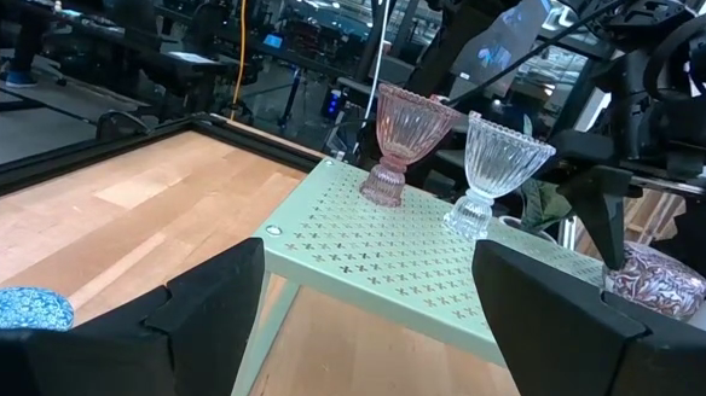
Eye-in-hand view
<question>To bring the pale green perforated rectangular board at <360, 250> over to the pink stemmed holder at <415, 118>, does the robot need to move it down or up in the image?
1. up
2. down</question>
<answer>1.</answer>
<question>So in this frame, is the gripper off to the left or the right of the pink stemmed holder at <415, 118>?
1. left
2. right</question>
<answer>1.</answer>
